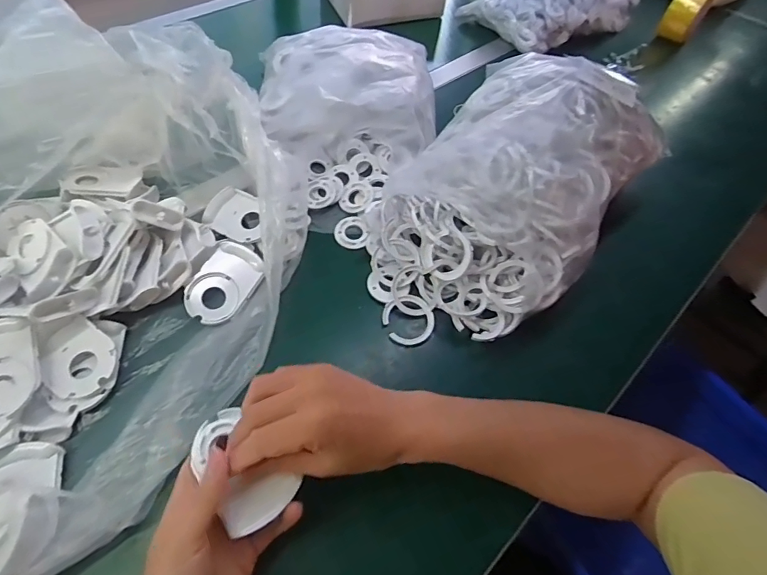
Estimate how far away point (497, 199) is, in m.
0.422
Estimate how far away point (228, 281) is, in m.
0.440
